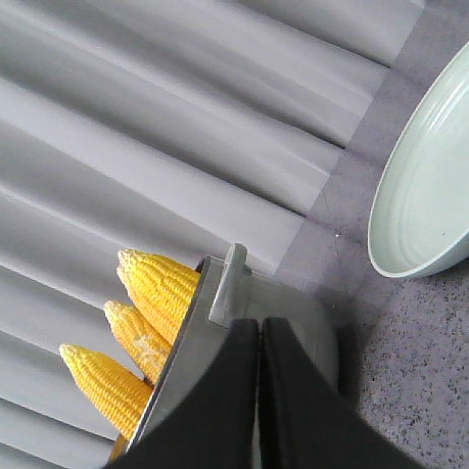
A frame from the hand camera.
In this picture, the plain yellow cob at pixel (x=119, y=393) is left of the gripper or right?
left
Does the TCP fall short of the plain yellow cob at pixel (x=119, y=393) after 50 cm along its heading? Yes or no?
no
